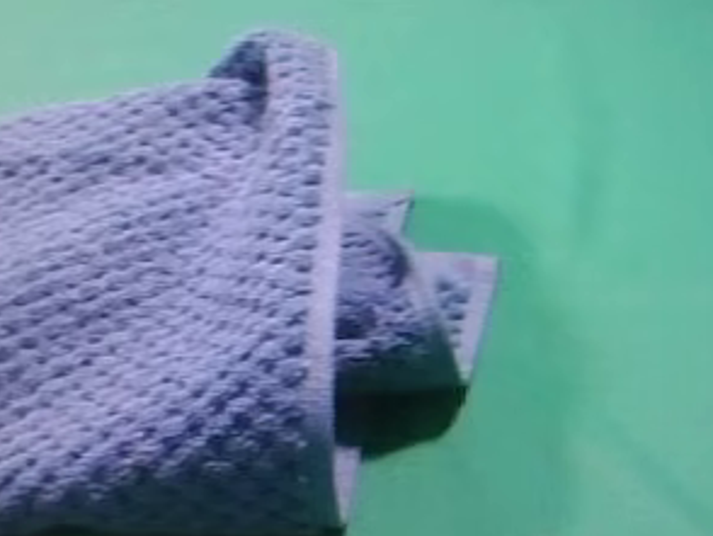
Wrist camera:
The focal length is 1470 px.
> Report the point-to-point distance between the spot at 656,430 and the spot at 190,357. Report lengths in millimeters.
126 millimeters.
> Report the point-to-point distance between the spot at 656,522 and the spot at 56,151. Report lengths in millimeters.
220 millimeters.
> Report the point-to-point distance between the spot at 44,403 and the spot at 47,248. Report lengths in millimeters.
68 millimeters.
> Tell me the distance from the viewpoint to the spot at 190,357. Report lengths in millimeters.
341 millimeters.
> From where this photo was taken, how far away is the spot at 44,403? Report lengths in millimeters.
351 millimeters.
